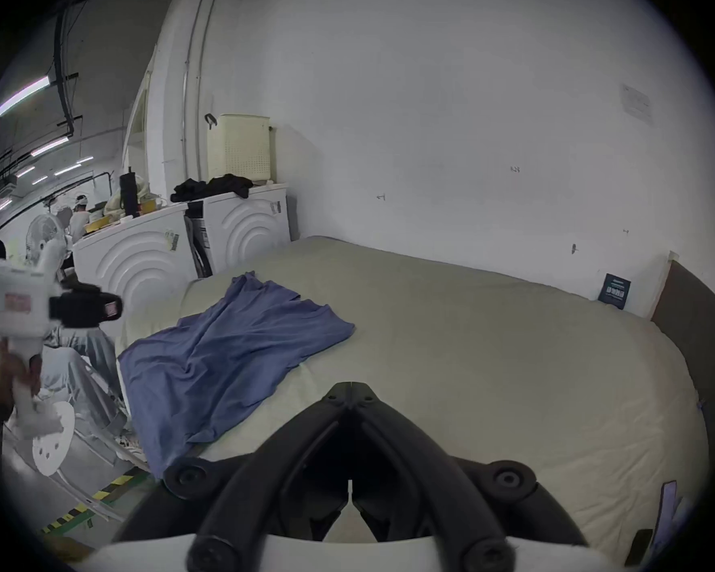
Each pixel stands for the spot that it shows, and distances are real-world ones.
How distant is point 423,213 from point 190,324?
1.057m

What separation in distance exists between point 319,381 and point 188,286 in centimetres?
74.2

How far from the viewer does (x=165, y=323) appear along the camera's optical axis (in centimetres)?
56.1

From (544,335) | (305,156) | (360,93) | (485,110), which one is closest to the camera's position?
(544,335)

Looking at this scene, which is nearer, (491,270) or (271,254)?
(491,270)

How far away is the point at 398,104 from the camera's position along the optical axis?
2.848 ft

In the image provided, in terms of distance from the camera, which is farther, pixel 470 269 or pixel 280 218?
pixel 280 218

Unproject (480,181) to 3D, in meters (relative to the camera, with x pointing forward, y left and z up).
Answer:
(0.840, -0.533, 0.454)

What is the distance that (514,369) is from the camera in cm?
41.1

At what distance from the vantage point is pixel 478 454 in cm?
26.3

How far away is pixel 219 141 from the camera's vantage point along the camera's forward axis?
3.301 ft

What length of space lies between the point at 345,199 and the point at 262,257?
0.567 meters

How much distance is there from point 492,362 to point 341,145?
123.5 centimetres

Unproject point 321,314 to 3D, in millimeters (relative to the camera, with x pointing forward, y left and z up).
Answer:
(611, 96, -77)

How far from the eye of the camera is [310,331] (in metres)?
0.539

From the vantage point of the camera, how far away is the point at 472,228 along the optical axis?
37.03 inches

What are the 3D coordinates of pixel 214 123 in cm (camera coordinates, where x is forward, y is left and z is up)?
(98.3, 86.5, 99.3)

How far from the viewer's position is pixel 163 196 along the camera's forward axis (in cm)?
126.3

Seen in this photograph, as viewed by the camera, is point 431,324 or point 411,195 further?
point 411,195

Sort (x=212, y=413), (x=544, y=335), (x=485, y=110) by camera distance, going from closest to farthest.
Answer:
(x=212, y=413) → (x=544, y=335) → (x=485, y=110)

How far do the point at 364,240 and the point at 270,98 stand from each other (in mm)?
1277

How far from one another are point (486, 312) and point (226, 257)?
3.843 feet

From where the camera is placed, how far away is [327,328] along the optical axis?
554 mm
